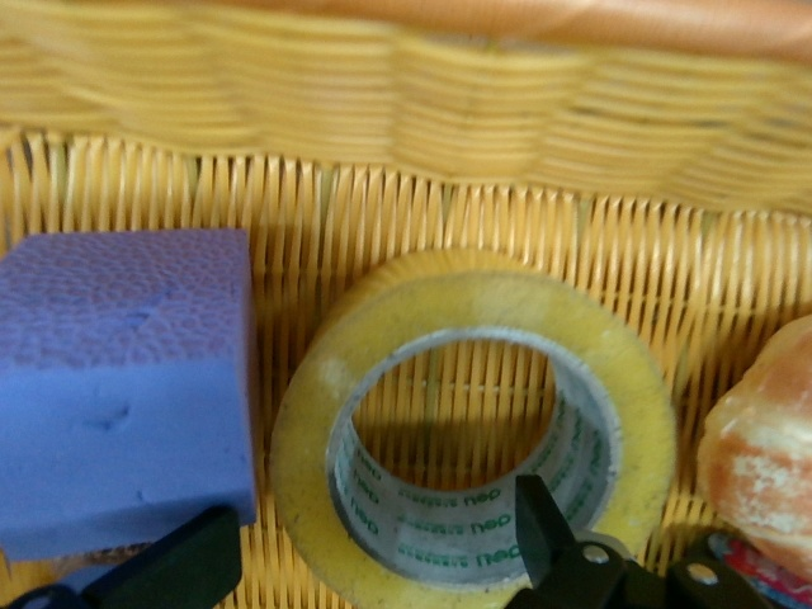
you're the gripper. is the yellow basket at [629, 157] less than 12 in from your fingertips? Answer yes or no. Yes.
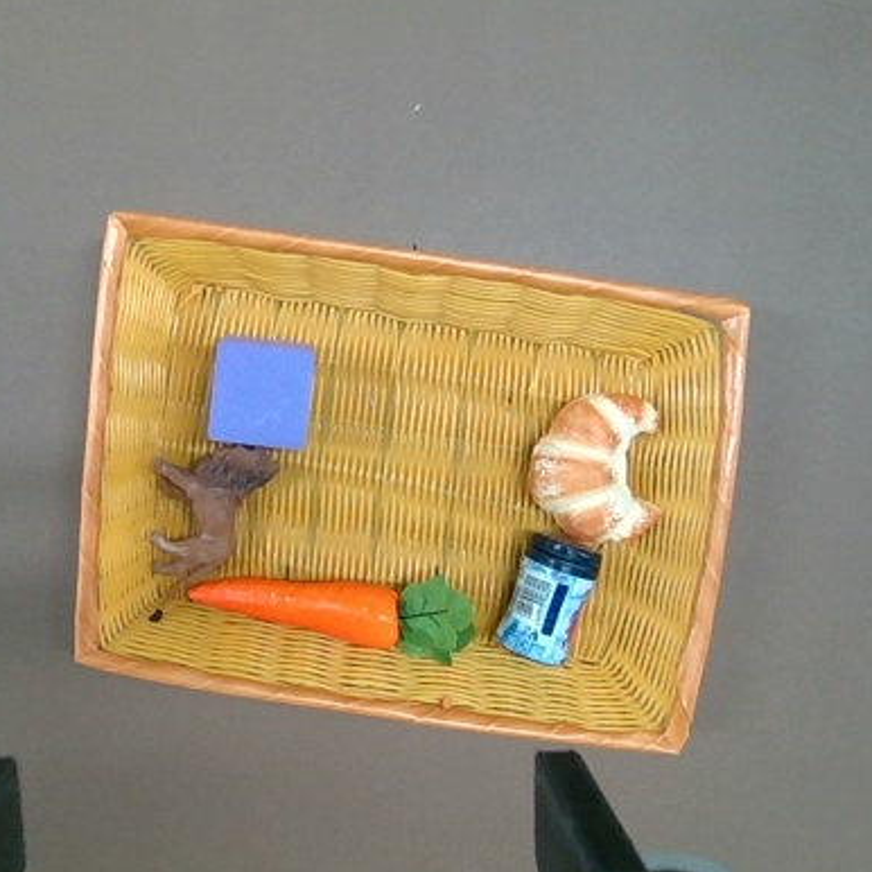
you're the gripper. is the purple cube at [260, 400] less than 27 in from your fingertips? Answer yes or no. Yes.
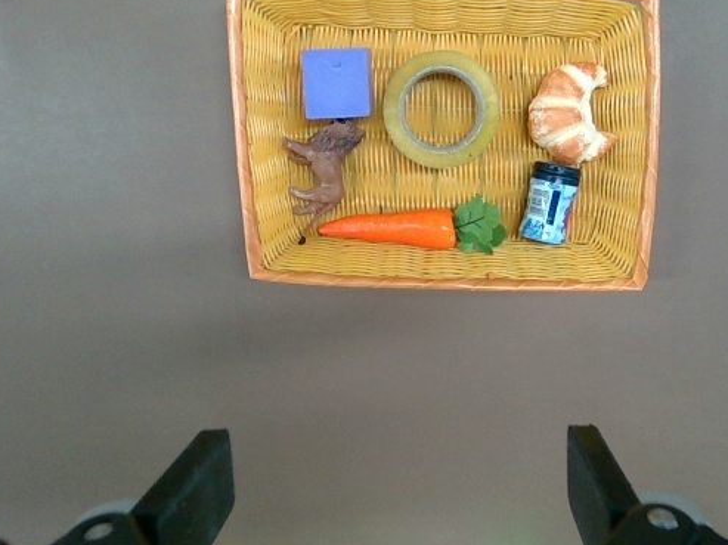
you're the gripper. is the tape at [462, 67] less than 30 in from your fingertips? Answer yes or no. Yes.
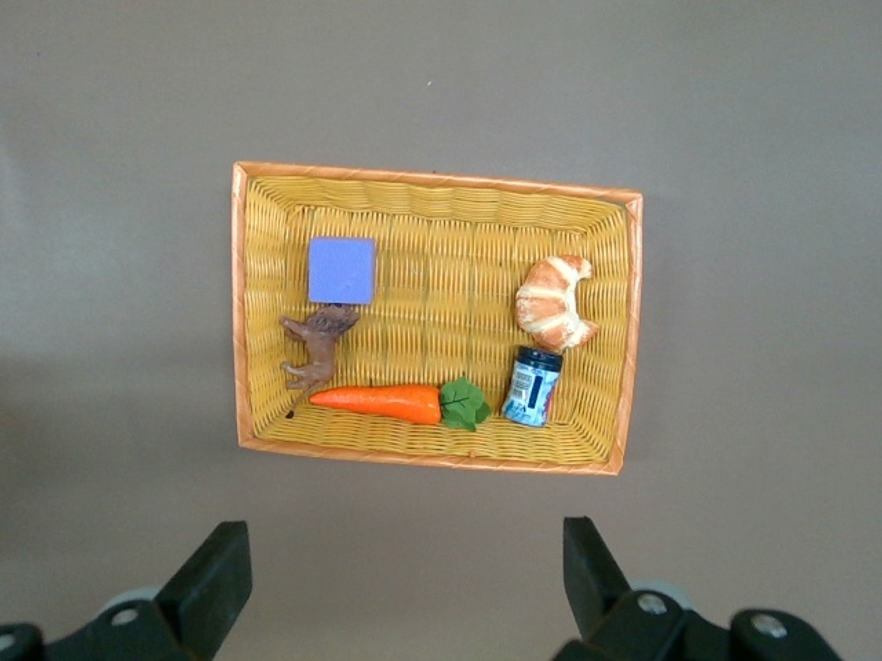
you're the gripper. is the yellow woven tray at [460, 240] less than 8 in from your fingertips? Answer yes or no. No.
